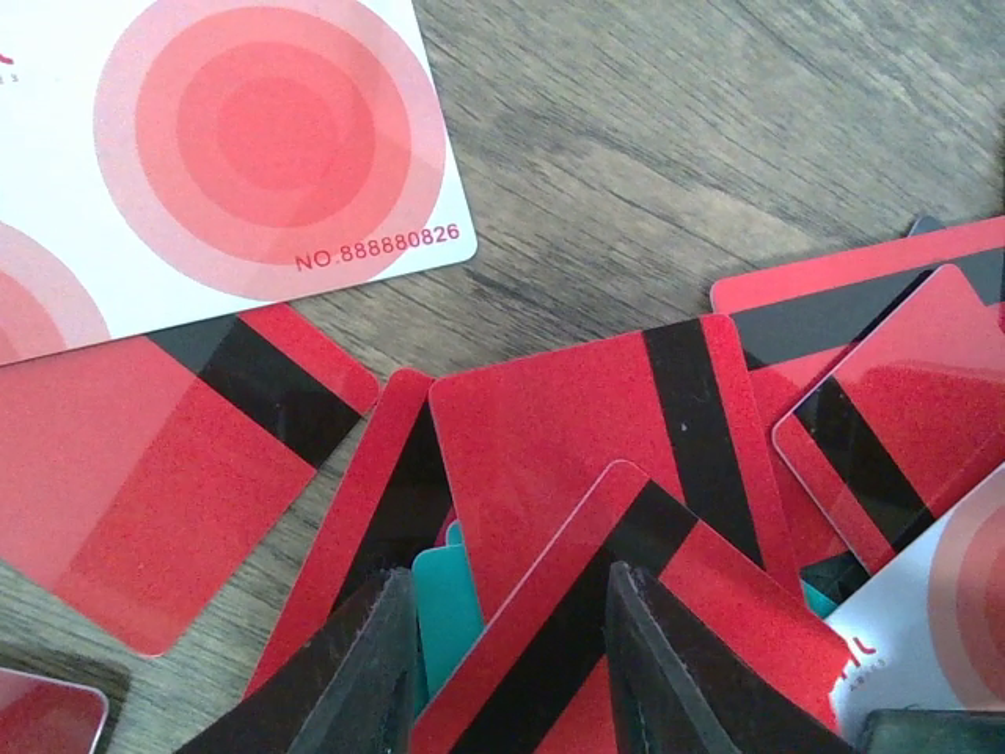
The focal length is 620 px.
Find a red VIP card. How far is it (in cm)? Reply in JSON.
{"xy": [154, 451], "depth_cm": 9.3}
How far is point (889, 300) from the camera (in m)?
0.119
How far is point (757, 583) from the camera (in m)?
0.103
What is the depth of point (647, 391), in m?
0.103
